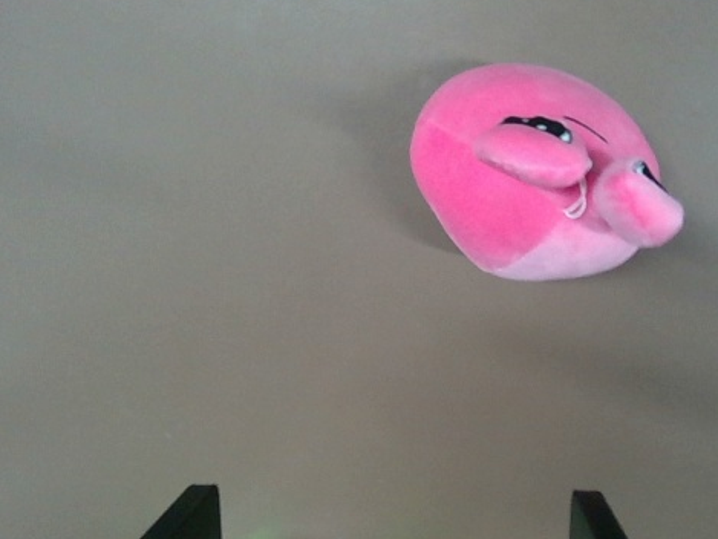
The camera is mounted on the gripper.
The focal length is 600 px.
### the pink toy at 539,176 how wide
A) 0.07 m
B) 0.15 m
B) 0.15 m

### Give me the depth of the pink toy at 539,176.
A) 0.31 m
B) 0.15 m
A) 0.31 m

